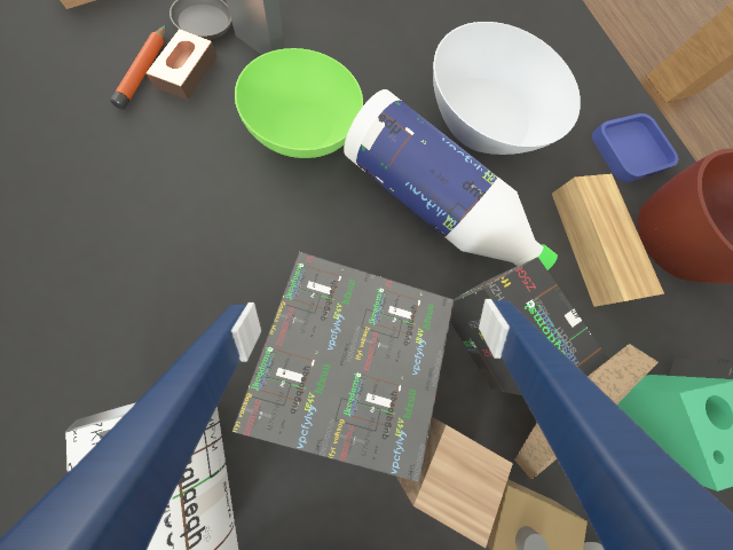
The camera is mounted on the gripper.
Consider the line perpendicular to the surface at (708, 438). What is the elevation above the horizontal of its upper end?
90°

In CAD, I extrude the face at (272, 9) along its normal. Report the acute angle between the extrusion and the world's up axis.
90°

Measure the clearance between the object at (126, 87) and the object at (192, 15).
0.8 cm

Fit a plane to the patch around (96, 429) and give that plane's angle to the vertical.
80°

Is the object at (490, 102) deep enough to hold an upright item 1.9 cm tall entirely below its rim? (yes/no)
yes

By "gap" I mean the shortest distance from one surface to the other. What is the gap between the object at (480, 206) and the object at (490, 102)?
2.5 cm

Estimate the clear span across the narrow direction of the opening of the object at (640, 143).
6.9 cm

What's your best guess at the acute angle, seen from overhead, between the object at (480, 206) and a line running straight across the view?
40°

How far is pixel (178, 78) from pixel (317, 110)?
13.3 cm

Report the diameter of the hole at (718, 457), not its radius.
0.9 cm

